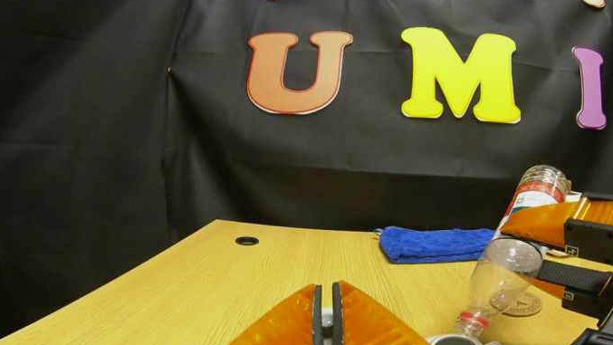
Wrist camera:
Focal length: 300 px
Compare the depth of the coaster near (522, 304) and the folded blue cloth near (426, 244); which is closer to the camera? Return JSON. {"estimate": "coaster"}
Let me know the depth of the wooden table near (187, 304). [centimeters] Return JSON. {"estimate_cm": 32.0}
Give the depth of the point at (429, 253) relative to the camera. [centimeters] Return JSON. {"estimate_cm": 52.3}
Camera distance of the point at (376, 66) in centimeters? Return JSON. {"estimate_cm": 72.0}
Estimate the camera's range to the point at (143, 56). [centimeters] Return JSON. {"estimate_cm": 68.4}
